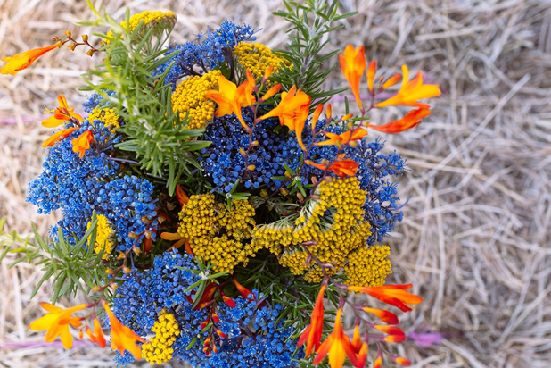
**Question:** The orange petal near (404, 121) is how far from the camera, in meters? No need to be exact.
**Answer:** Maybe 0.34 meters.

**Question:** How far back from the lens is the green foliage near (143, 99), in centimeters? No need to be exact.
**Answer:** Roughly 34 centimeters.

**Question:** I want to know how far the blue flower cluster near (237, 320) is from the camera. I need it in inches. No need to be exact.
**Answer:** It's 15 inches away.

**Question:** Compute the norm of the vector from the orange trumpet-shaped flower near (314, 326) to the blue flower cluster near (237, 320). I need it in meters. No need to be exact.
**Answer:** ~0.06 meters

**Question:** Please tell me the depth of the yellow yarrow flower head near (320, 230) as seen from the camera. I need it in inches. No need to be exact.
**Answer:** Estimated at 14 inches.

